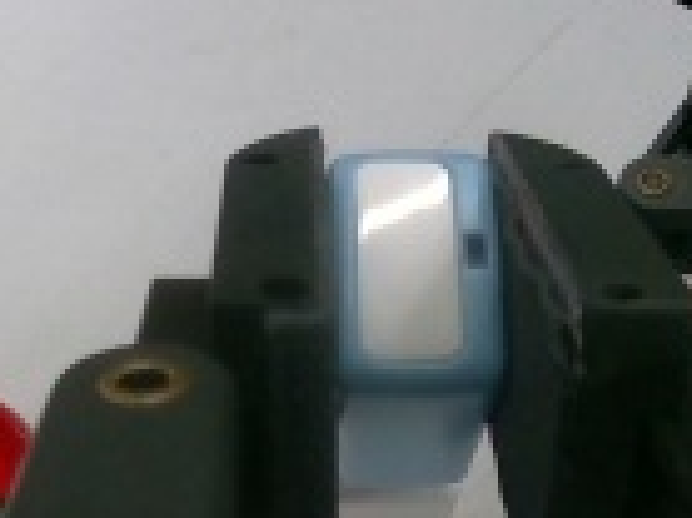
quick q: the blue-and-white stamp located at (405, 316) under 6 cm from the cam? (Y/N)
N
From where this photo was taken, how far away is pixel (311, 460)? Answer in centimeters. A rough figure will do.
9 cm
dist the blue-and-white stamp located at (405, 316) to pixel (176, 376)? Answer in centimeters. A rough figure will do.
3 cm
